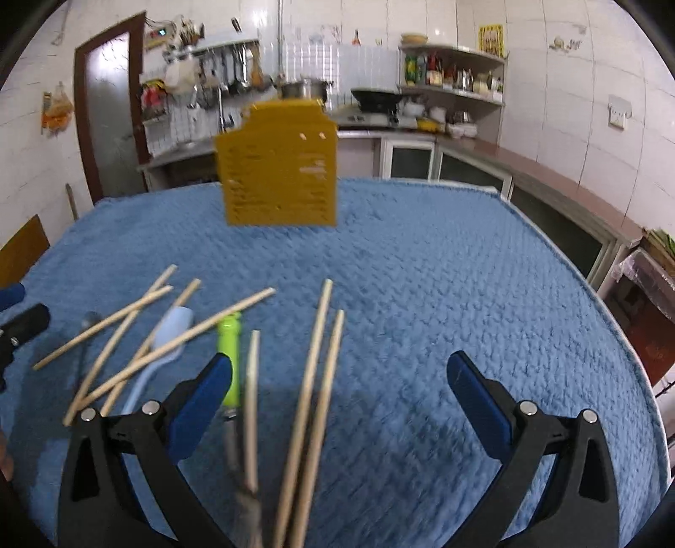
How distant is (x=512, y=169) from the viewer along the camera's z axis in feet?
2.513

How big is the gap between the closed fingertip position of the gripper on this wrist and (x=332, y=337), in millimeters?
64

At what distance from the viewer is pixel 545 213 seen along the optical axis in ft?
2.284

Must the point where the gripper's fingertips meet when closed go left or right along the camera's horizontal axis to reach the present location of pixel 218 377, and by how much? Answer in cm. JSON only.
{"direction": "left", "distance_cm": 5.1}

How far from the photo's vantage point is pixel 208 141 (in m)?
1.114

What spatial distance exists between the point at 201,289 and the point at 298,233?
137 mm

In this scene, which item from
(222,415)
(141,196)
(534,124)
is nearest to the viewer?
(222,415)

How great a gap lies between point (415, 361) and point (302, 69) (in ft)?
5.736

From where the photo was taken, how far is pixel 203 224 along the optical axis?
1.127 feet

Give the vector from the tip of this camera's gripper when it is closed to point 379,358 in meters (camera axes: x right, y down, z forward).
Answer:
(0.029, 0.023, 0.052)

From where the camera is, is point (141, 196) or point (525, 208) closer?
point (141, 196)

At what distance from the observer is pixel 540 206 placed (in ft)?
2.313

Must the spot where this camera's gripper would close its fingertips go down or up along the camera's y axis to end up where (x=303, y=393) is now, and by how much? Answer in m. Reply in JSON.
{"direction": "down", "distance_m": 0.039}

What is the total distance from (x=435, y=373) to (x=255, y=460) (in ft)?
0.440

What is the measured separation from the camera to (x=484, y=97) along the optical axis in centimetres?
112.8

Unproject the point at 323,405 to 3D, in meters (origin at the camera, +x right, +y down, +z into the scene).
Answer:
(-0.009, 0.080, 0.149)

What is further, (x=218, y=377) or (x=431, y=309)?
(x=431, y=309)

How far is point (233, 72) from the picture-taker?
1090 millimetres

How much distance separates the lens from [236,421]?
138 millimetres

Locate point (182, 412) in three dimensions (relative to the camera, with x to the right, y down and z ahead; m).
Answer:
(-0.050, 0.044, 0.065)

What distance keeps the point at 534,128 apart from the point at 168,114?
2.224 metres

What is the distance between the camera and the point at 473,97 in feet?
3.818

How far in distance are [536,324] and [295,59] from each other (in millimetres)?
1774

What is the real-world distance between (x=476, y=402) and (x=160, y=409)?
109 millimetres

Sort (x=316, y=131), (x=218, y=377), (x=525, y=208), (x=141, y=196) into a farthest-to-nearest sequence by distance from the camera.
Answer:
(x=525, y=208) > (x=141, y=196) > (x=316, y=131) > (x=218, y=377)

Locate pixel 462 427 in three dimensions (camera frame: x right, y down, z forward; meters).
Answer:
(0.081, 0.098, 0.135)

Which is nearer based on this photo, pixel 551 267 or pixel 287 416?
pixel 287 416
